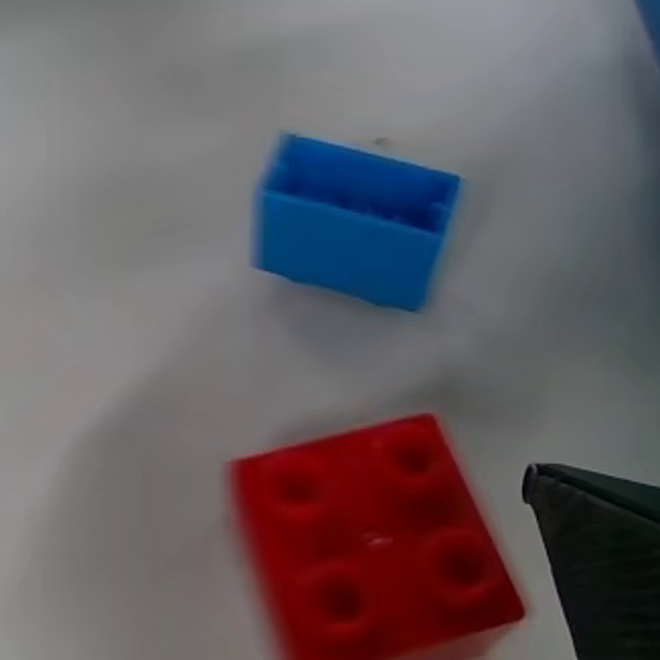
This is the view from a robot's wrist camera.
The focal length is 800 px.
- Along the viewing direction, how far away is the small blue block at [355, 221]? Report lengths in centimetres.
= 14.0
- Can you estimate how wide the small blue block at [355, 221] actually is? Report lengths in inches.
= 1.3
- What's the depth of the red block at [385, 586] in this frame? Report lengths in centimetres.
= 10.6
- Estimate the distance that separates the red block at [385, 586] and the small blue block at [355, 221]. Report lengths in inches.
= 2.6
